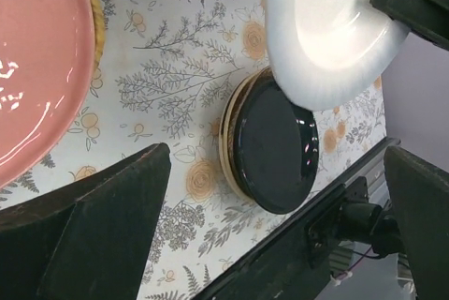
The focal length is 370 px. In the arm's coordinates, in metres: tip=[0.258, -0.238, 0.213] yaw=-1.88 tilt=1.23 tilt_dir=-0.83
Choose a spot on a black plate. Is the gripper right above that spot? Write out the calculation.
Black plate: at (275, 138)
Spot straight below the gripper: (57, 145)
Gap right in the image ≈ 0.219 m
Gap up in the image ≈ 0.006 m
Image right, in the arm's axes = (cos(yaw), sin(yaw)) = (cos(-1.88), sin(-1.88)) = (-0.304, -0.953)
Image up, in the arm's axes = (-sin(yaw), cos(yaw)) = (0.953, -0.304)
Move = gap right × image right + gap up × image up = 0.219 × (-0.304, -0.953) + 0.006 × (0.953, -0.304) = (-0.061, -0.211) m
Goal = tip + move = (0.258, -0.238) + (-0.061, -0.211) = (0.197, -0.449) m
Distance to move = √((-0.061)² + (-0.211)²) = 0.220 m
Lined up (within 0.02 m)? 0.220 ≥ 0.02, so no
